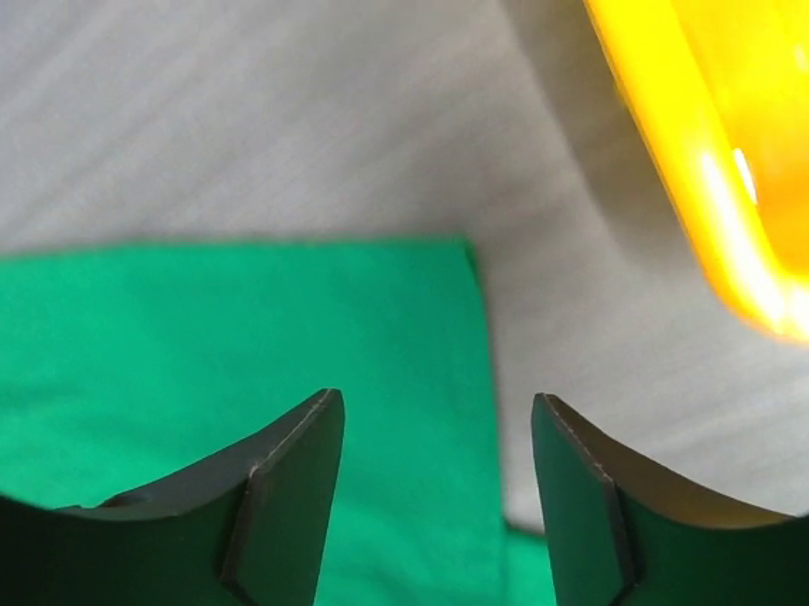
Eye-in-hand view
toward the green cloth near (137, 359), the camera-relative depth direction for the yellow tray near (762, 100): farther
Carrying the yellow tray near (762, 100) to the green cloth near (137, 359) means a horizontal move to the left in the frame.
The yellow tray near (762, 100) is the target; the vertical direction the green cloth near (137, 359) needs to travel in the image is up.
